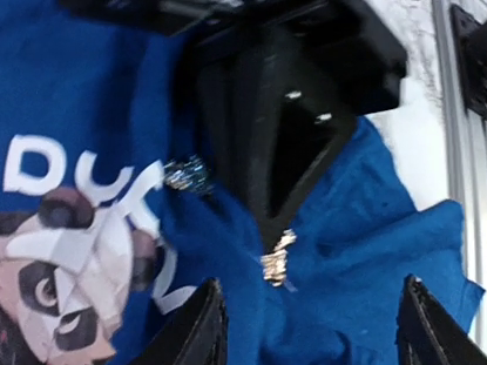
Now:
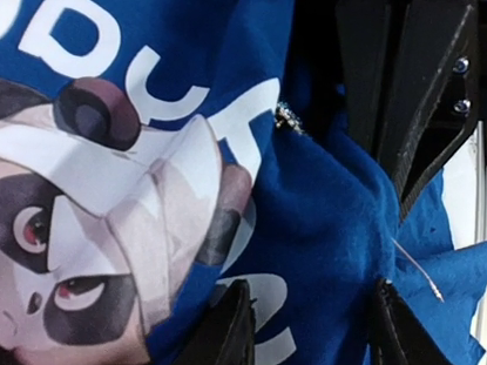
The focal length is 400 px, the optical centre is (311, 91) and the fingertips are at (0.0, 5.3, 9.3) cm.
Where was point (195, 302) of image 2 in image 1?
[139, 313]
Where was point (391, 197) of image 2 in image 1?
[246, 225]
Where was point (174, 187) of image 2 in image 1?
[104, 252]
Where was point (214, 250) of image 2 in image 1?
[139, 282]
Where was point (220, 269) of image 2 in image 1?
[150, 290]
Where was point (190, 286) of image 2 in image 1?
[131, 305]
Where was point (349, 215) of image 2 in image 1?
[216, 243]
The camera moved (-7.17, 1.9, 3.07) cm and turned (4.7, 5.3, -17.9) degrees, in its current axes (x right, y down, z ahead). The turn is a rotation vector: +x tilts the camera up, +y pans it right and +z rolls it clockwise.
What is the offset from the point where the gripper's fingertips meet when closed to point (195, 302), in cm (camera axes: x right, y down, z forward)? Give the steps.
Match in image 1: (139, 313)
Lens distortion: too large to triangulate
Depth ~ 7.6 cm
Right of the camera ~ -2.5 cm
Down from the camera ~ 4.5 cm
From the fingertips = (right, down, depth) - fingertips = (-2.5, 4.5, 7.6) - (0.0, 5.3, 9.3) = (-2.5, -0.8, -1.7) cm
Would the fingertips close on that exact spot? maybe
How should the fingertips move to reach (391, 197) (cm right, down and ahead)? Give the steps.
Match in image 1: (246, 225)
Lens distortion: small
With the camera's turn undone = (246, 225) rotated by (-4.7, -5.3, 17.9) degrees = (160, 232)
Disparity in x = 160 - 391 = -231 px
Pixels from centre = 160 - 311 = -151 px
Depth = (focal length * move right - pixels from centre * move ahead) / disparity = (400 * (-7.17) - (-151) * 3.07) / (-231) = (-2868 - (-463.57)) / (-231) = -2404.43 / (-231) = 10.4 cm
Right of the camera ~ 2.2 cm
Down from the camera ~ 2.9 cm
From the fingertips = (right, down, depth) - fingertips = (2.2, 2.9, 10.4) - (0.0, 5.3, 9.3) = (2.2, -2.4, 1.1) cm
Would the fingertips close on that exact spot? no
